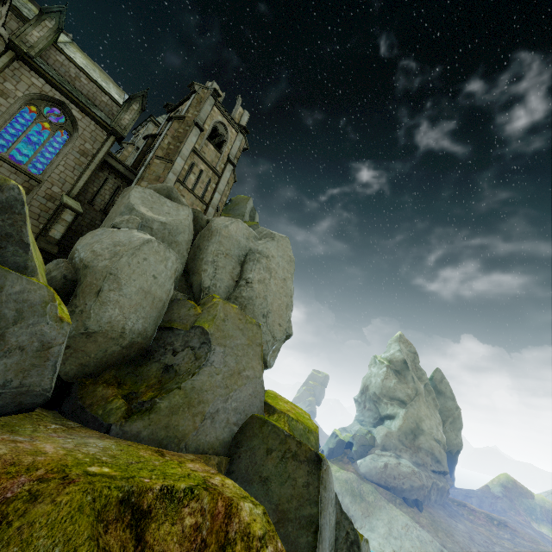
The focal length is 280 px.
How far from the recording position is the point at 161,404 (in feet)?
33.1

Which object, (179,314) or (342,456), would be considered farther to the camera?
(342,456)

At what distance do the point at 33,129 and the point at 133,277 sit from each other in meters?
19.6

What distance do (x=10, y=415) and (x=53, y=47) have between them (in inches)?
1005

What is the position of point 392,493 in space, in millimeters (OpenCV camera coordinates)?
(16392, 30773, 39000)

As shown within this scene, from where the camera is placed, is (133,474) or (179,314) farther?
(179,314)

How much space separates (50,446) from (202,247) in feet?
42.2

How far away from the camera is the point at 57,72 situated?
66.2 feet

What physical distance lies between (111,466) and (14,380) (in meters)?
3.31

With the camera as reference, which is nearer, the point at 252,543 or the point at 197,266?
the point at 252,543

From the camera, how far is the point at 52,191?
679 inches

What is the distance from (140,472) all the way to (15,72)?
22718 mm

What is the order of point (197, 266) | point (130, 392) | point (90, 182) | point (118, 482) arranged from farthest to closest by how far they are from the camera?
point (90, 182)
point (197, 266)
point (130, 392)
point (118, 482)

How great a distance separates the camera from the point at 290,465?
32.9 feet

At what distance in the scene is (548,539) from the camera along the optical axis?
1705 inches

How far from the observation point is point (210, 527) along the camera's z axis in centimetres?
600

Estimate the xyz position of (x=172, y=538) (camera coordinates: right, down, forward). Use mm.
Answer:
(-2085, 5312, 5582)

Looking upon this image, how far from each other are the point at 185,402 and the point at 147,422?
53.8 inches

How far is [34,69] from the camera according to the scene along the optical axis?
1691 cm

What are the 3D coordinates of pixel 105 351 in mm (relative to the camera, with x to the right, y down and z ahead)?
(-6779, 3004, 10984)

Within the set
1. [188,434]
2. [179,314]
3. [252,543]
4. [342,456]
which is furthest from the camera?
[342,456]

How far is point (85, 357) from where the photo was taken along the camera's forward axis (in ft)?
34.8

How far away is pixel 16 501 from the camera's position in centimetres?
473
